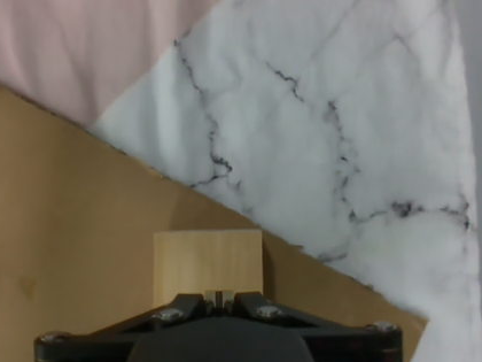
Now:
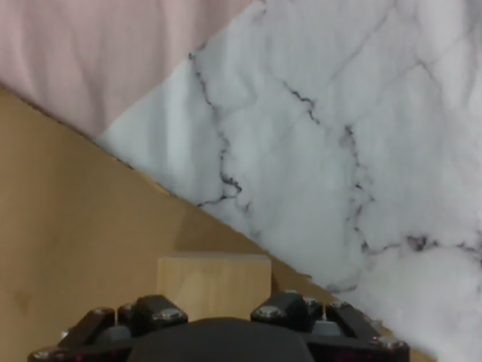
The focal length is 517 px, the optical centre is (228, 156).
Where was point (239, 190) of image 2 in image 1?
[229, 169]
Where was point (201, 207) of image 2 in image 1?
[194, 187]
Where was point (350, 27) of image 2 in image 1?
[328, 6]
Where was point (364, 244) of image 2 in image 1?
[351, 213]
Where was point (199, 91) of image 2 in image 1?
[185, 76]
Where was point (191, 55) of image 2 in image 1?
[176, 42]
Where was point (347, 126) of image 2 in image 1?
[330, 102]
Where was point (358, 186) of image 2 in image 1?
[343, 159]
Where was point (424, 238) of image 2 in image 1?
[408, 204]
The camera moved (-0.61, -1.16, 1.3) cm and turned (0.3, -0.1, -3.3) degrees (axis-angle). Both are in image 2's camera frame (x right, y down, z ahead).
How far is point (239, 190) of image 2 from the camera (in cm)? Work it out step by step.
In image 1: (229, 169)
Lens distortion: small
With the camera's turn undone = (229, 169) rotated by (-0.3, 0.1, 3.3) degrees = (229, 172)
Parallax in y = 172 - 190 = -18 px
Pixels from centre = 172 - 156 = 16 px
Depth = (focal length · move down - pixels from centre · move ahead) / parallax = (517 · (-1.16) - 16 · 1.3) / (-18) = (-599.72 - 20.8) / (-18) = -620.52 / (-18) = 34.5 cm
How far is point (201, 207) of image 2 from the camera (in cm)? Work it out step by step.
In image 1: (194, 187)
Lens distortion: small
With the camera's turn undone = (194, 187) rotated by (-0.3, 0.1, 3.3) degrees = (193, 188)
Parallax in y = 188 - 207 = -19 px
Pixels from centre = 188 - 156 = 32 px
Depth = (focal length · move down - pixels from centre · move ahead) / parallax = (517 · (-1.16) - 32 · 1.3) / (-19) = (-599.72 - 41.6) / (-19) = -641.32 / (-19) = 33.8 cm
